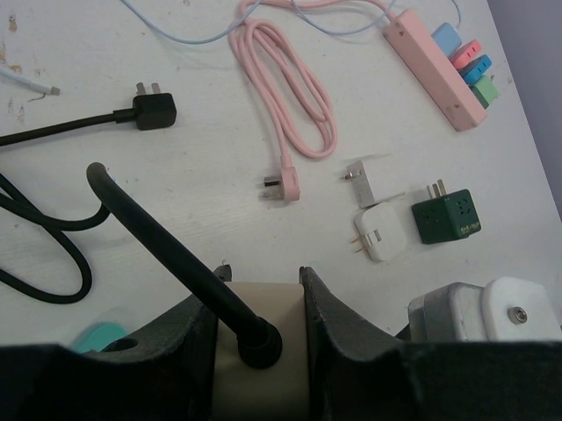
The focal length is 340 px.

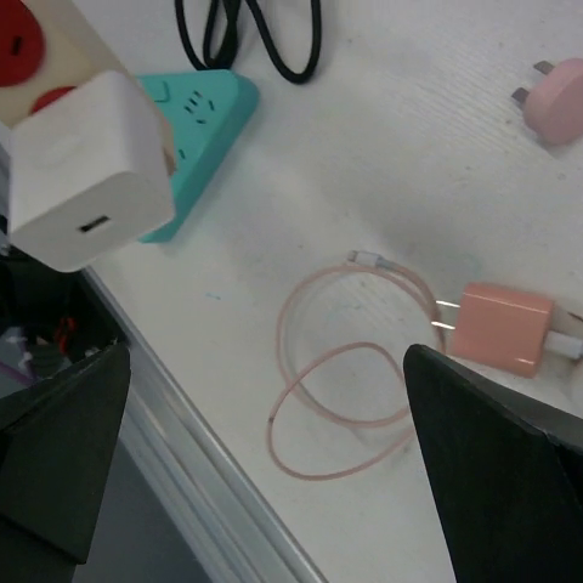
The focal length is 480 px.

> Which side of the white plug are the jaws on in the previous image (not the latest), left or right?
left
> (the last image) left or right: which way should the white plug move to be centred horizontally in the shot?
right
